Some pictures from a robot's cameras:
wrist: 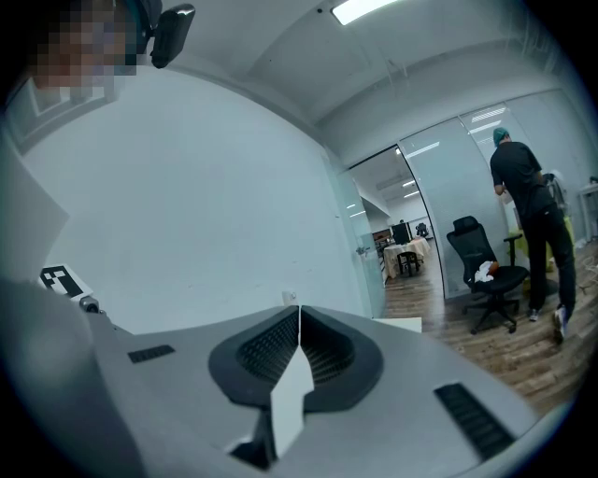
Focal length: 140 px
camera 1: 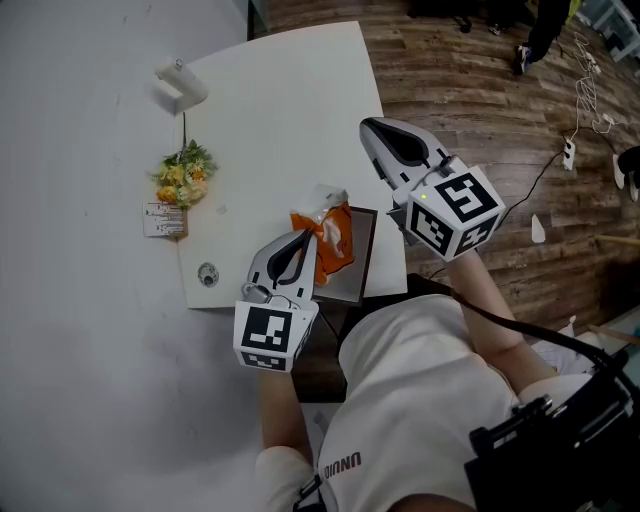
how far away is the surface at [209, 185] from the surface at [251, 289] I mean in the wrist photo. ~0.51 m
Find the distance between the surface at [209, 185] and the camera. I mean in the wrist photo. Close to 0.56 m.
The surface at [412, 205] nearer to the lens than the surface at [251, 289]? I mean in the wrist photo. No
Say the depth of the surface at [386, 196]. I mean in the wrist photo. That's 3.64 m.
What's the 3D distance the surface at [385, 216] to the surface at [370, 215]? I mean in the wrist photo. roughly 0.44 m
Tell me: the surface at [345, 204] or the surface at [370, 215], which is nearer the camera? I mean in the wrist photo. Looks like the surface at [345, 204].
